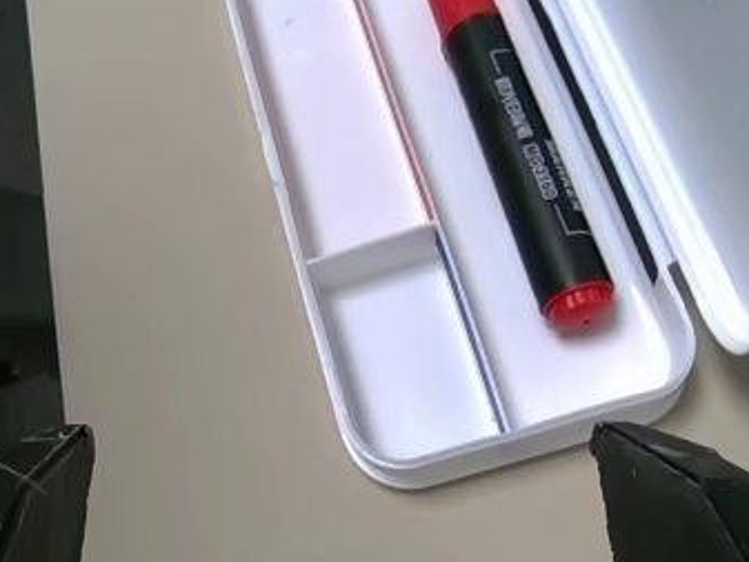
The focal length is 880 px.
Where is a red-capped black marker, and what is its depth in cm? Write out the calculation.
Position in the image: (547, 223)
Edges: (483, 149), (547, 125)
Span in the image = √((547 − 483)² + (149 − 125)²) = 68 px
Physical span ≈ 1.7 cm
Distance from the camera = focal length × physical span ÷ span in the image = 880 × 1.7 ÷ 68 = 22.0 cm
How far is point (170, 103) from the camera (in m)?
0.274
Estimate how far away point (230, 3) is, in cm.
27.1
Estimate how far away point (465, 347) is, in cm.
22.3
